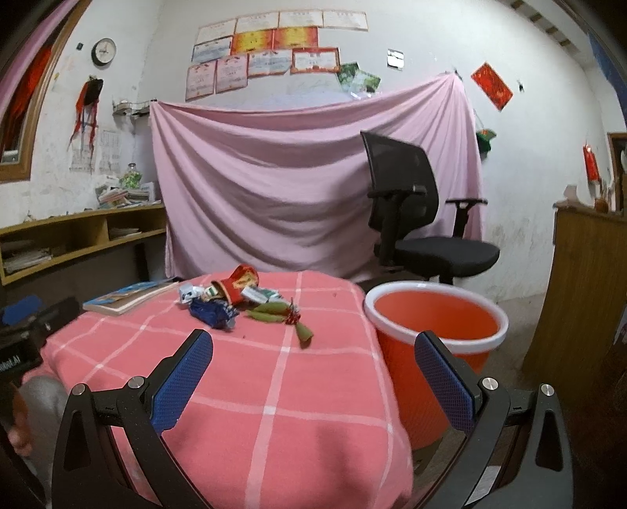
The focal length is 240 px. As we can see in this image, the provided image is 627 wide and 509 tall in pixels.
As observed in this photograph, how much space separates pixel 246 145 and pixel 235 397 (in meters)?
1.206

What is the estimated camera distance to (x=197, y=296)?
13.89 inches

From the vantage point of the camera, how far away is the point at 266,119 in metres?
1.075

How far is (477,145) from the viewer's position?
102.8cm

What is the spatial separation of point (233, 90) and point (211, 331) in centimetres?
137.9

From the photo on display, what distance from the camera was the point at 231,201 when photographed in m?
1.153

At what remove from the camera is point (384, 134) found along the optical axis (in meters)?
1.108

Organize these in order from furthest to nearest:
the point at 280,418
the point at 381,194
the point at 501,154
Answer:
the point at 501,154 > the point at 381,194 > the point at 280,418

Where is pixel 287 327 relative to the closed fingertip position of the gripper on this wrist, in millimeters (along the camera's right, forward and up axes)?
(-31, 173, -49)

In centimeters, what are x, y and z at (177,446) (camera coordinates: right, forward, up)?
(-9.7, 11.4, -13.4)

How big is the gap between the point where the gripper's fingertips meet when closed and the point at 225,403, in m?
0.117

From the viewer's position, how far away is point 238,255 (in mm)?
1206

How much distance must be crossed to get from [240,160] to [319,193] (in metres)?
0.451

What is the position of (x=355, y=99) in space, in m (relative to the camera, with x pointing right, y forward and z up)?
(0.244, 1.090, 0.887)

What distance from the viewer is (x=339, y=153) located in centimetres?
113.4

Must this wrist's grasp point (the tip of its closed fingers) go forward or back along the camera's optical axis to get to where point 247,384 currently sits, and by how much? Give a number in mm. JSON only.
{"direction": "forward", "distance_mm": 66}

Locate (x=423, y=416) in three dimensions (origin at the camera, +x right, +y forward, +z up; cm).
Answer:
(19.4, 32.1, -26.9)

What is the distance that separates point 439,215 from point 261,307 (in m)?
1.166

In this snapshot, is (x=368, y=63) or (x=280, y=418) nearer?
(x=280, y=418)

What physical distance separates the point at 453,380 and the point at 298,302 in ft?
1.105

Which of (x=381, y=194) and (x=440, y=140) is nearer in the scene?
(x=381, y=194)

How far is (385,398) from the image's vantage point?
0.191 m

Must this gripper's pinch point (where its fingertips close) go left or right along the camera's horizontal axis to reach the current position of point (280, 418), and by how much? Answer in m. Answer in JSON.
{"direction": "left", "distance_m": 0.025}

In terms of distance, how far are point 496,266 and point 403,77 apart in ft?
4.443

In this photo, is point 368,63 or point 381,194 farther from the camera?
point 368,63

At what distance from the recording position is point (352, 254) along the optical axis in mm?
1224

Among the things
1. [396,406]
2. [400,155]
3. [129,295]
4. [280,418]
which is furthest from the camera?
[400,155]
